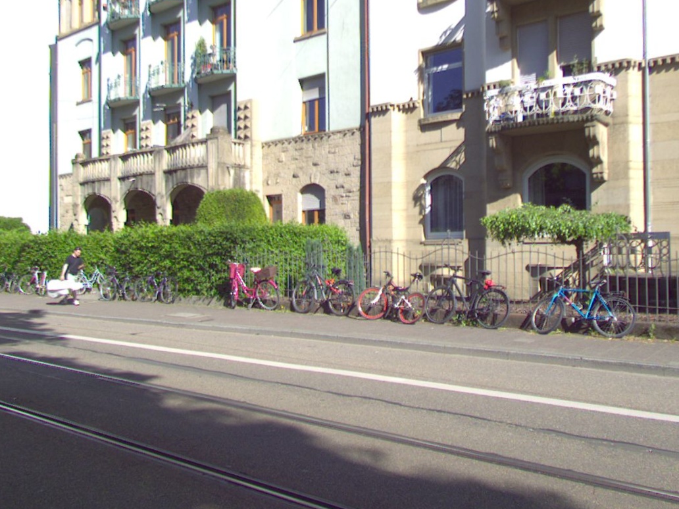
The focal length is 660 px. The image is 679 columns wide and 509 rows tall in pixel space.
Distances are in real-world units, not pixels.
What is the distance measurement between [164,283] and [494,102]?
10062 mm

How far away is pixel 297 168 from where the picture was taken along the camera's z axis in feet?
75.2

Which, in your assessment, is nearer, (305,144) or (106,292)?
(106,292)

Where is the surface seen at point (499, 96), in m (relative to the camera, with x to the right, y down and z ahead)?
(4.32, -4.17, 17.74)

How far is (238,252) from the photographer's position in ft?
53.5

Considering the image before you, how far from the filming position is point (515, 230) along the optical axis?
14.6 meters

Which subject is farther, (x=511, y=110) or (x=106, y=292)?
(x=106, y=292)

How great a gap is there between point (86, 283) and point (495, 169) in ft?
45.6

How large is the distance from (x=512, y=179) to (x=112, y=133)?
19.5 metres

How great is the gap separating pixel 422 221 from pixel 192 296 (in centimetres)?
721

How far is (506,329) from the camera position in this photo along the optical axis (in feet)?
37.3

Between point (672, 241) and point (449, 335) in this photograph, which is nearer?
point (449, 335)

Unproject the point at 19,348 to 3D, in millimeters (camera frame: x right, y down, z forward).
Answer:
(-5118, 1457, 10482)

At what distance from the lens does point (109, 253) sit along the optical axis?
22928 millimetres

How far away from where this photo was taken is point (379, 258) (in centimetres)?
2040

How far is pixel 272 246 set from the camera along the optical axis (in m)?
17.2

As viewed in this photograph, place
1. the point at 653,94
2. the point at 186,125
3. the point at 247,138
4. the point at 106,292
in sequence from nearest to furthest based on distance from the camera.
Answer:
the point at 653,94
the point at 106,292
the point at 247,138
the point at 186,125

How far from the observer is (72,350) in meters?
10.3

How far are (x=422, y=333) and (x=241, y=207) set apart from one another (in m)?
8.37

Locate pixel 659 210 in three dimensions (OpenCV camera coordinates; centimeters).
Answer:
(761, -101, 1571)

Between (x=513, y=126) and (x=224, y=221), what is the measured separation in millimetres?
7954

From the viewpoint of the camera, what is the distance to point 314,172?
22.4 m

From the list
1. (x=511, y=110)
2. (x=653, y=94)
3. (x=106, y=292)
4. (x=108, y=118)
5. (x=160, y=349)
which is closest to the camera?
(x=160, y=349)
